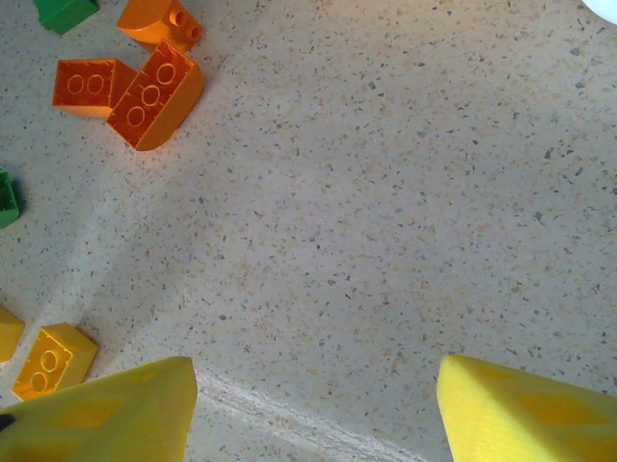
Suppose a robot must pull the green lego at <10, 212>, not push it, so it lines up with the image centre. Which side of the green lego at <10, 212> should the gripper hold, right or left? right
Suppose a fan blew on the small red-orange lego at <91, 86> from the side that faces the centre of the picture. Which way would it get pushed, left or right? left
